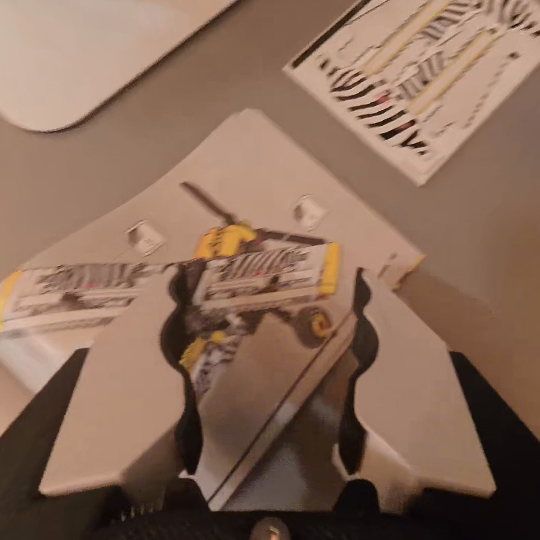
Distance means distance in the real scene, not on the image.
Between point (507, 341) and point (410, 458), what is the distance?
0.15m

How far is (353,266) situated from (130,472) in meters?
0.15

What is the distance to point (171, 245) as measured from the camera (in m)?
0.18

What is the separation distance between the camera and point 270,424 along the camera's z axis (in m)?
0.16

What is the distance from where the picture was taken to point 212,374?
0.523ft

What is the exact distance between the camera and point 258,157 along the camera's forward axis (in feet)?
0.65

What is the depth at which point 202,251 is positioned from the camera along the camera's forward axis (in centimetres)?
17.8

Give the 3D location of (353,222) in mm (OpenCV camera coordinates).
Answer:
(46, -24, 189)

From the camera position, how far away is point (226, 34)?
0.713 ft

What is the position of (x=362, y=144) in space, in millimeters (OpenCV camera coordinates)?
(53, -69, 202)

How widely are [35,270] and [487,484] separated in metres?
0.18

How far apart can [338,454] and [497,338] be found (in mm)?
103

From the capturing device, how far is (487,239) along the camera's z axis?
189 mm

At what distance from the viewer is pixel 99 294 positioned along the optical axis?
159 mm

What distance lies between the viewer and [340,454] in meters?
0.16

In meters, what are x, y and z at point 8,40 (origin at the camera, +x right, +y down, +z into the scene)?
(-0.144, -0.125, 0.208)
